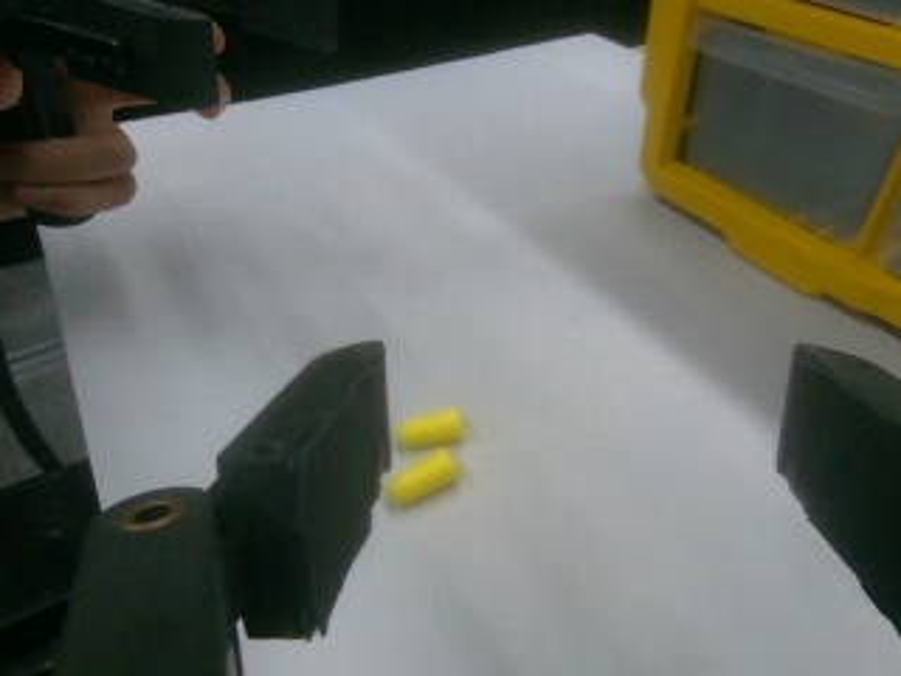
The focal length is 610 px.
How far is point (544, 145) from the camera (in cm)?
42.1
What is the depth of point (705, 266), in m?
0.321
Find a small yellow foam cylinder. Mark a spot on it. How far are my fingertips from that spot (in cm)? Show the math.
Where the fingertips would meet: at (576, 373), depth ≈ 11.2 cm
Small yellow foam cylinder: at (432, 471), depth ≈ 21.0 cm
Ahead = object depth - fingertip depth = 21.0 - 11.2 = 9.8 cm
Right of the fingertips ≈ -4.2 cm
Down from the fingertips ≈ 3.9 cm
Straight-line distance = √(ahead² + right² + down²) = √(9.8² + (-4.2)² + 3.9²) = 11.4 cm
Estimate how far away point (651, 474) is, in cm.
22.4
